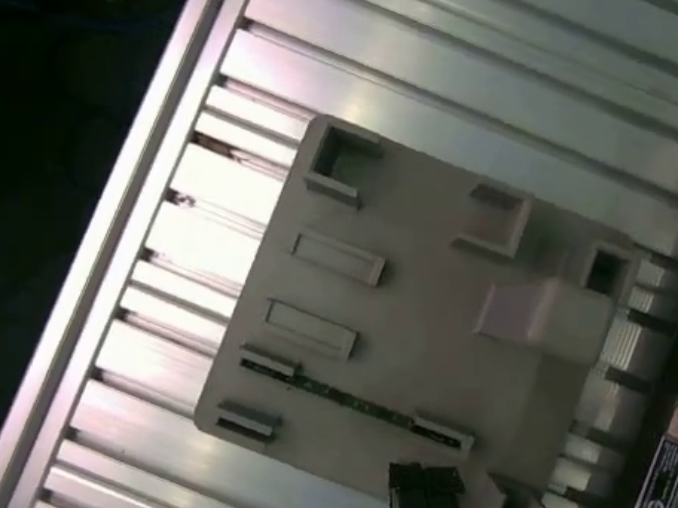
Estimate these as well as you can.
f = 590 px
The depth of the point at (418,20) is 37.6 centimetres.
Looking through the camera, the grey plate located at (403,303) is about 35.8 centimetres away.
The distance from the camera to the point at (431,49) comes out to 37.4 centimetres.
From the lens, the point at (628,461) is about 33.9 centimetres away.
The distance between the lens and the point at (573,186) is 36.3 centimetres.
